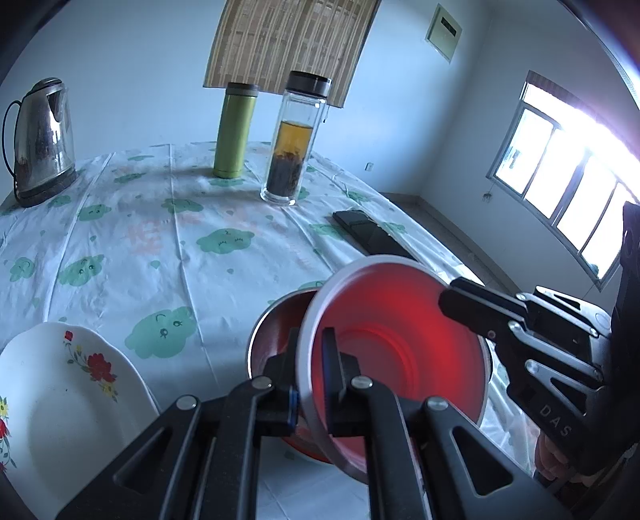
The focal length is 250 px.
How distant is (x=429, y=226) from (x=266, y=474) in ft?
10.093

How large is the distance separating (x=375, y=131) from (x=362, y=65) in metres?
0.724

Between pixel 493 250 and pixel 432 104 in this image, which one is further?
pixel 493 250

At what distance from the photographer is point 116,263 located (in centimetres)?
20.8

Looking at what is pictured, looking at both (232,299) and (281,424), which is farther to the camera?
(232,299)

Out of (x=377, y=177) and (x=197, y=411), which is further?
(x=377, y=177)

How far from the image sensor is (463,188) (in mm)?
2599

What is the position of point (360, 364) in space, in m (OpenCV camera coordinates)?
(0.031, 0.058, 0.147)

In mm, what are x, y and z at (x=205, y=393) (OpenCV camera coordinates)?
(-80, 89, 154)

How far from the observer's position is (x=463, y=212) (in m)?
2.682

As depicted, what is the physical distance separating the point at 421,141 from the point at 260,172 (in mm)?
2799

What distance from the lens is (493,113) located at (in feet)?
6.328

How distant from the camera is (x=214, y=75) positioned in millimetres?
1130

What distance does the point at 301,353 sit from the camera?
3.37 inches

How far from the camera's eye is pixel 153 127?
113.9cm

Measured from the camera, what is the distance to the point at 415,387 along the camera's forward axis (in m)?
0.145

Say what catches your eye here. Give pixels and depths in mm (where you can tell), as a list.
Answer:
- counter (160,240): 253 mm
- steel bowl (276,332): 159 mm
- white plate (60,400)

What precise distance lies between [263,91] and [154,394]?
189.4cm
